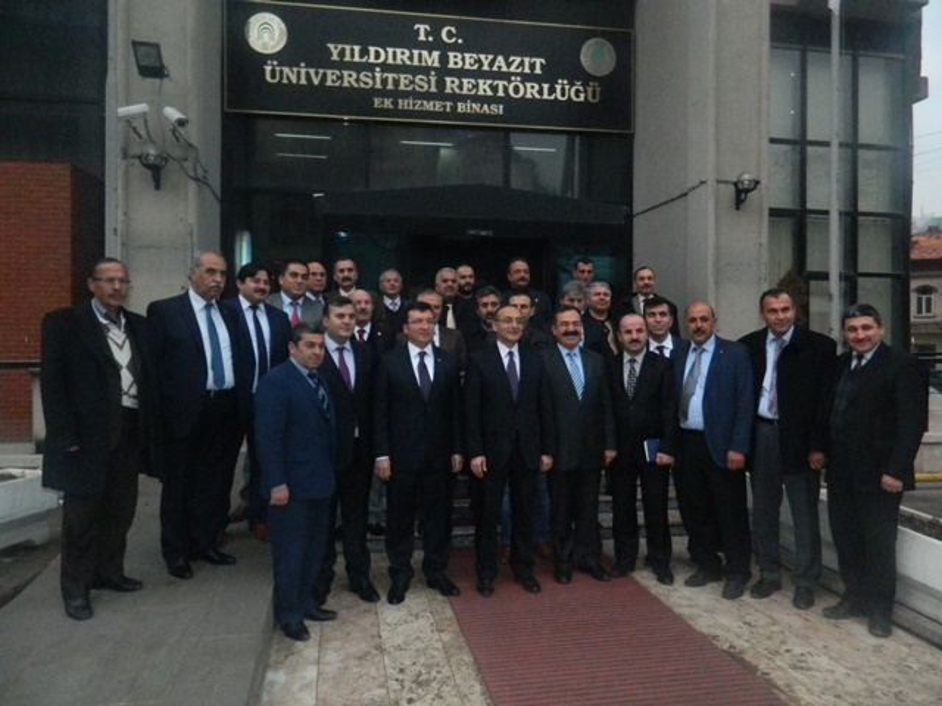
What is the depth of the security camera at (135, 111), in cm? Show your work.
Endpoints: (116, 114), (149, 108)
True size ≈ 29.2 cm
Size in the image = √((149 − 116)² + (114 − 108)²) = 34 px
Focal length ≈ 680 px
Distance = focal length × true size / size in the image = 680 × 29.2 / 34 = 584.0 cm
